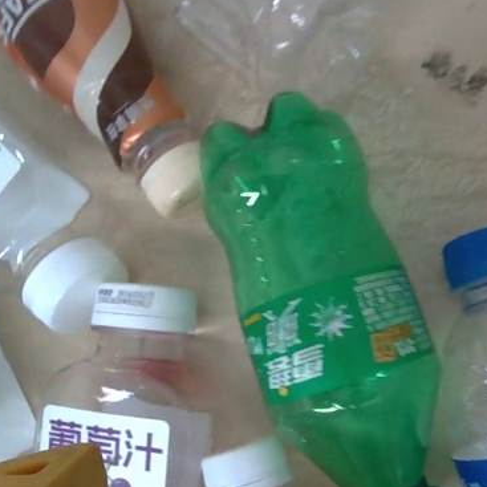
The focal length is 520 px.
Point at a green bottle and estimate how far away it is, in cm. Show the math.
Pixel: (344, 358)
Endpoints: (256, 366), (418, 308)
Span in pixels = sqrt((418 - 256)^2 + (366 - 308)^2) = 172 px
Physical span ≈ 5.6 cm
Distance = focal length * physical span / span in pixels = 520 * 5.6 / 172 = 16.9 cm
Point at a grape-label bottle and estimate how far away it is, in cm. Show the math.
Pixel: (113, 405)
Endpoints: (39, 442), (210, 442)
Span in pixels = 210 - 39 = 171 px
Physical span ≈ 6.4 cm
Distance = focal length * physical span / span in pixels = 520 * 6.4 / 171 = 19.5 cm
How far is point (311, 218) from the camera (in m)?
0.166
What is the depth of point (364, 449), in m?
0.161
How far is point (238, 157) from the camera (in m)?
0.173
